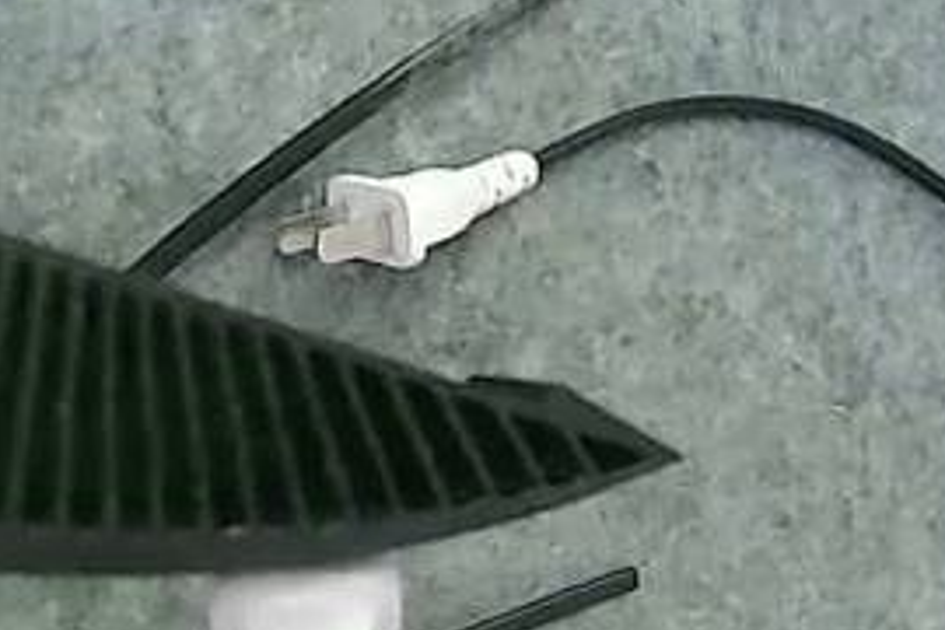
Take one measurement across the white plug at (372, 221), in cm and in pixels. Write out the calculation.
Real size ≈ 4.2 cm
Endpoints: (283, 235), (508, 202)
Apparent size = √((508 - 283)² + (235 - 202)²) = 227 px
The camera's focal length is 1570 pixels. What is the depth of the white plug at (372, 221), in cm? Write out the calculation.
Depth = focal length · real size / apparent size = 1570 · 4.2 / 227 = 29.0 cm
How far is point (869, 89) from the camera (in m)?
0.337
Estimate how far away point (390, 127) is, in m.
0.292
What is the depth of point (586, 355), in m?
0.307
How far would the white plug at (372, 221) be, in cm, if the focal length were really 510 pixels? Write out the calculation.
Depth = focal length · real size / apparent size = 510 · 4.2 / 227 = 9.4 cm
